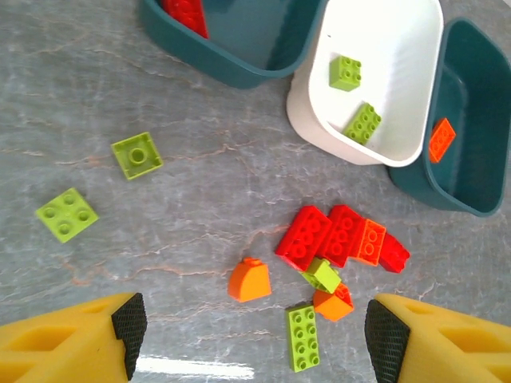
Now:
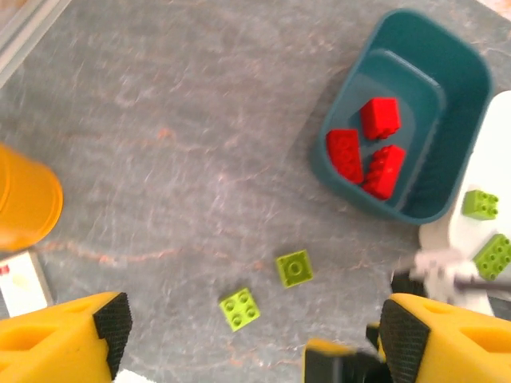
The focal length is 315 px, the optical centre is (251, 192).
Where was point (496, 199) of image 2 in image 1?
[359, 65]
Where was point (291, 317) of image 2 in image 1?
[147, 217]
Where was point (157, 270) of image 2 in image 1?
out of view
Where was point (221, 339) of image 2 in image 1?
[54, 258]
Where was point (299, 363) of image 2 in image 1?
[164, 267]
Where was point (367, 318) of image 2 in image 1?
[240, 206]
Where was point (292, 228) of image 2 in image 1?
[133, 111]
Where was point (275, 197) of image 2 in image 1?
[103, 73]
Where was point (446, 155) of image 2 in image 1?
[305, 12]
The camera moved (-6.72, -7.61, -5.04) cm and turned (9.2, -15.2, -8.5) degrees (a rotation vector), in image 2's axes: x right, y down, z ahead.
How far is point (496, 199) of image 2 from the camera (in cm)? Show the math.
Match in image 1: (359, 65)
Lens distortion: small
Without the rotation = (359, 65) rotated by (-9.2, 15.2, 8.5) degrees = (472, 132)
Parallax in y = 132 - 199 = -67 px
Pixels from centre = 132 - 192 = -60 px
Depth = (focal length * move down - pixels from centre * move ahead) / parallax = (315 * (-7.61) - (-60) * (-5.04)) / (-67) = (-2397.15 - 302.4) / (-67) = -2699.55 / (-67) = 40.3 cm
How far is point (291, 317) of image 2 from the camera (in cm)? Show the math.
Match in image 1: (147, 217)
Lens distortion: small
Without the rotation = (147, 217) rotated by (-9.2, 15.2, 8.5) degrees = (227, 257)
Parallax in x = 227 - 291 = -64 px
Pixels from centre = 227 - 251 = -24 px
Depth = (focal length * move right - pixels from centre * move ahead) / parallax = (315 * (-6.72) - (-24) * (-5.04)) / (-64) = (-2116.8 - 120.96) / (-64) = -2237.76 / (-64) = 35.0 cm
